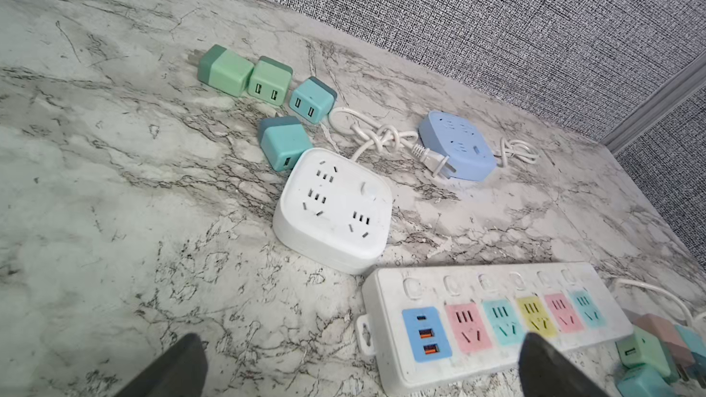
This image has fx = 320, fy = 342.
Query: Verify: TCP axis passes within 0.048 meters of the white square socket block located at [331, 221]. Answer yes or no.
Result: no
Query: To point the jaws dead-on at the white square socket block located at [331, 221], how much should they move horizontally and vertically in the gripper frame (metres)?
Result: 0.019 meters left, 0.064 meters down
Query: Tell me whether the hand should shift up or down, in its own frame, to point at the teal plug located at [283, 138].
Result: down
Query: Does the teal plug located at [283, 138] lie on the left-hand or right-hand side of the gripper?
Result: left
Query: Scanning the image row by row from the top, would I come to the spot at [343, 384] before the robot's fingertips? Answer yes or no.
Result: no
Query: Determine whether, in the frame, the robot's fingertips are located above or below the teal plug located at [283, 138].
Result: below
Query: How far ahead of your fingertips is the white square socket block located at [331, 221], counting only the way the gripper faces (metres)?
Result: approx. 0.147 meters
